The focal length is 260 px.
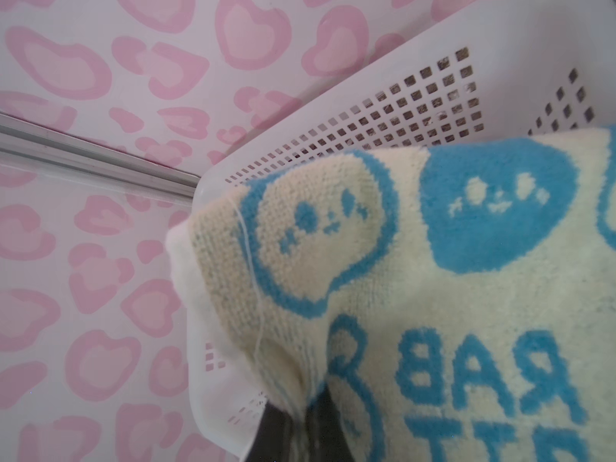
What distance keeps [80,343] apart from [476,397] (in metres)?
0.36

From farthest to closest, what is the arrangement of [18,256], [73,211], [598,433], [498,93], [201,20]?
1. [73,211]
2. [18,256]
3. [201,20]
4. [498,93]
5. [598,433]

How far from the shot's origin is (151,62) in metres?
0.24

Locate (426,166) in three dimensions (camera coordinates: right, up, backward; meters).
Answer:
(0.038, 0.019, -0.086)

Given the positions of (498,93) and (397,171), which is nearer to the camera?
(397,171)

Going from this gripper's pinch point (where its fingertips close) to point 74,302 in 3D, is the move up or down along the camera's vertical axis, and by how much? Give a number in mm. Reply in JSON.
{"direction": "down", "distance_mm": 25}

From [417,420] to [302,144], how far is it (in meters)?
0.21

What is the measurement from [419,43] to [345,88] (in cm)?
5.4

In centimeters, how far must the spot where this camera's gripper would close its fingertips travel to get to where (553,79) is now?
19.0

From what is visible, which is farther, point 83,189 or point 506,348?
point 83,189

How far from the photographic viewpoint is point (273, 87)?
29.9 centimetres

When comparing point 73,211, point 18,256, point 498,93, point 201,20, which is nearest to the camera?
point 498,93

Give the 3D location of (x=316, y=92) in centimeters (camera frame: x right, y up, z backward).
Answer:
(1.0, 15.9, -31.8)

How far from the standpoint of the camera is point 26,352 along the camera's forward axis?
0.794 feet

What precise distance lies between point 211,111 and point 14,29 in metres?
0.16

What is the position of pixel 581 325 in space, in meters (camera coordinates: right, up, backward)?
(0.080, -0.026, -0.079)

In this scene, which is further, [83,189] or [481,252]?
[83,189]

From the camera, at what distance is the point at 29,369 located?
0.24 m

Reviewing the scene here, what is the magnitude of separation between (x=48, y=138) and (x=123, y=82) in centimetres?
11.7

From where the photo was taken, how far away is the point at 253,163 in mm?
274

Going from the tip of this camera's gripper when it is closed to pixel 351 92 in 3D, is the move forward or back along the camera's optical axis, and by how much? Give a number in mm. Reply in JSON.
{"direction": "forward", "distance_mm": 104}

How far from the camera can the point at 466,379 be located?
8.6 cm

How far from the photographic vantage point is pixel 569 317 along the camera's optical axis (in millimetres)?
80

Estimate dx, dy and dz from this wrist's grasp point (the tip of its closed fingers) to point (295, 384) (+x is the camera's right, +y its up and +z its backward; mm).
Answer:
(1, 12, 23)

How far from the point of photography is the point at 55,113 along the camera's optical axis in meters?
0.27

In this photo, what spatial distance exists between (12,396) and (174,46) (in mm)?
340

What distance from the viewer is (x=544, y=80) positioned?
148 mm
